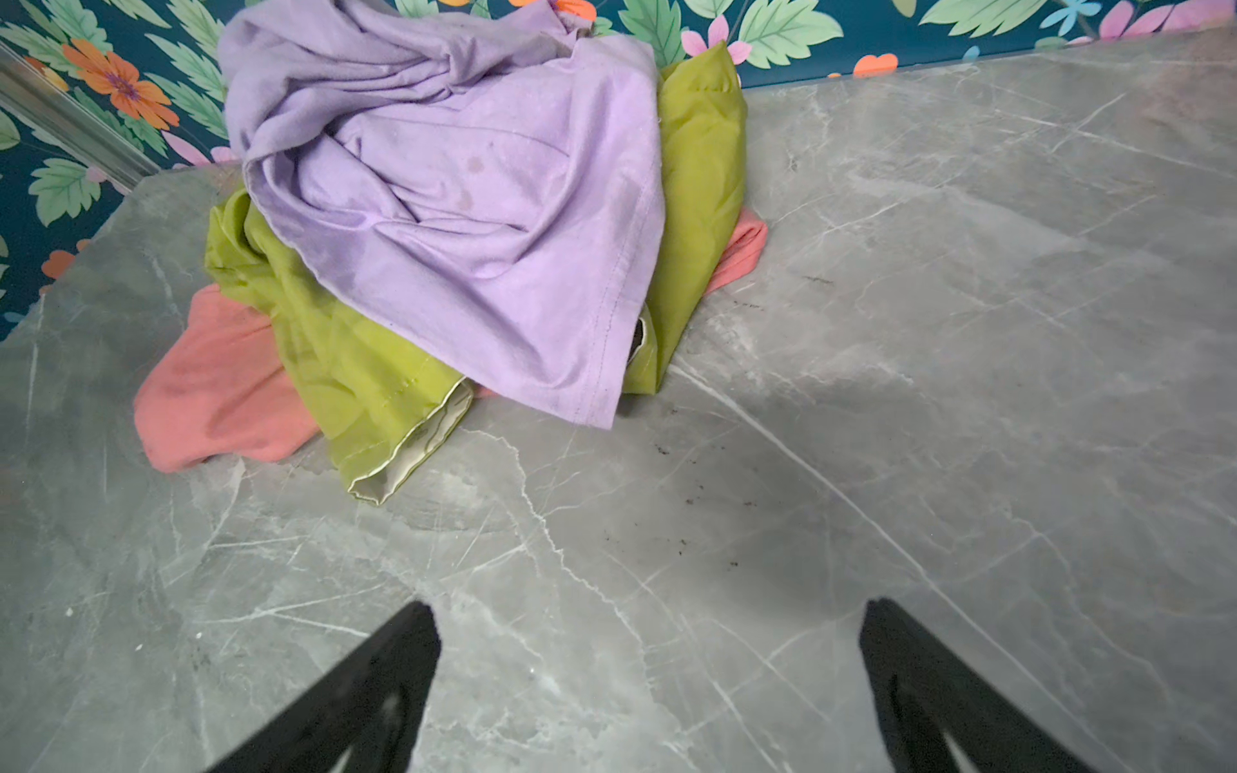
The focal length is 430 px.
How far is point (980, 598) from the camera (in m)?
0.175
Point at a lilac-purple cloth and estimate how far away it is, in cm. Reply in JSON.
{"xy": [448, 146], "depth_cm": 24.0}
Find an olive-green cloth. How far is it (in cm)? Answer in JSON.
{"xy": [702, 108], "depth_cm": 24.6}
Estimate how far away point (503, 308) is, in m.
0.234
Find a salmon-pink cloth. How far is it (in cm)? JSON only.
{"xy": [216, 400], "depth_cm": 25.7}
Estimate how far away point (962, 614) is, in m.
0.174
